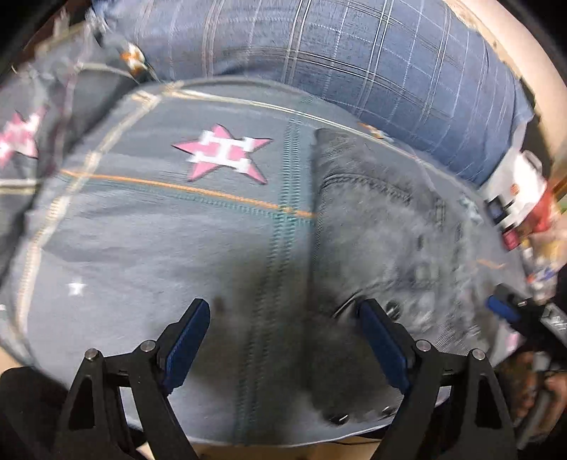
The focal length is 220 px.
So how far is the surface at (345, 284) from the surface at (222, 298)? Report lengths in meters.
0.087

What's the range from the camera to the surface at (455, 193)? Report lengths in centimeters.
33.6

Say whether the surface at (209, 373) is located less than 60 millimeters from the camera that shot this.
No.

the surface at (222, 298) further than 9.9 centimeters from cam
Yes.

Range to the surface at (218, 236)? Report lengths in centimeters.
17.1

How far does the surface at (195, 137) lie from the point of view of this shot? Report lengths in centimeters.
22.3

